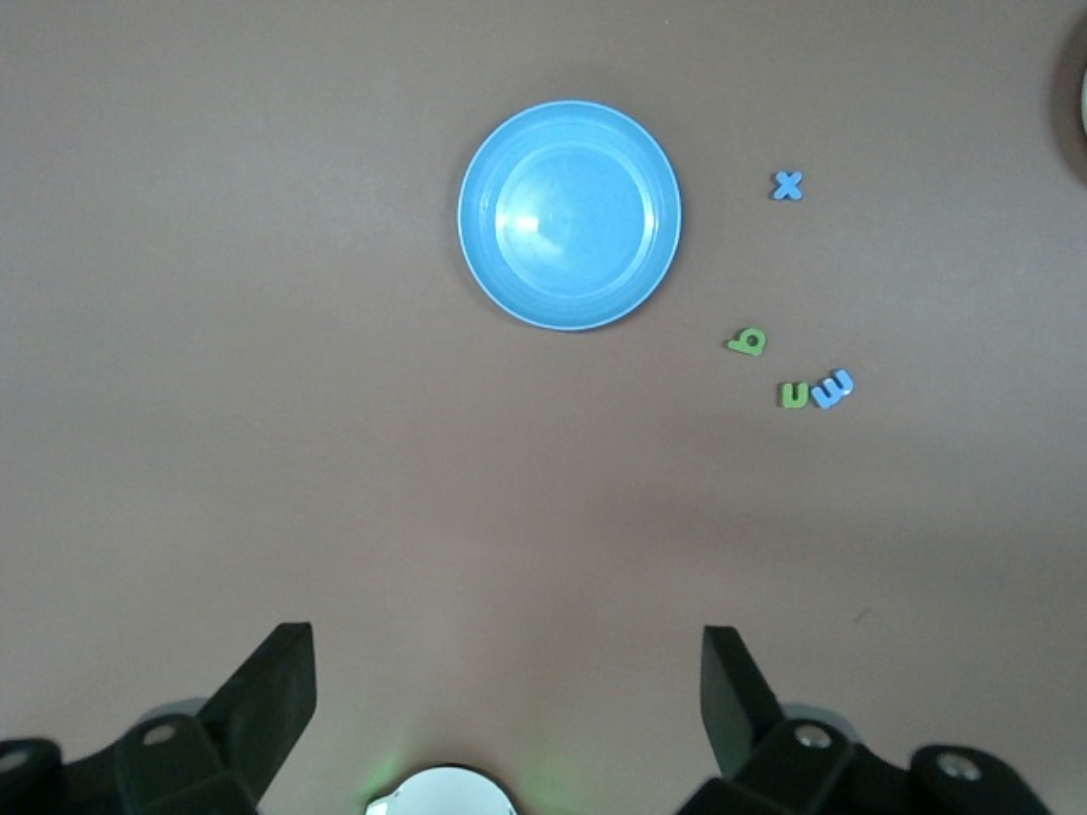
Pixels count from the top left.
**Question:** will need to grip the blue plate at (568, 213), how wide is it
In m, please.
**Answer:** about 0.199 m

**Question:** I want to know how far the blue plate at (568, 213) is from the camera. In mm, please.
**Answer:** about 605 mm

